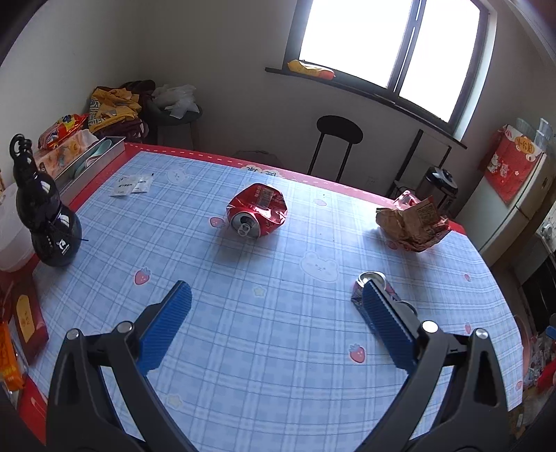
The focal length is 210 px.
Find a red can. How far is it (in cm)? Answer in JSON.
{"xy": [255, 218], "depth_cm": 31.3}
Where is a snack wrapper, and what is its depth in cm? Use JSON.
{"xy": [416, 225], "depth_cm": 34.0}
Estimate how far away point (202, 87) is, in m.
0.940
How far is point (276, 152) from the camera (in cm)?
125.3
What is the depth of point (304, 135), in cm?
117.3
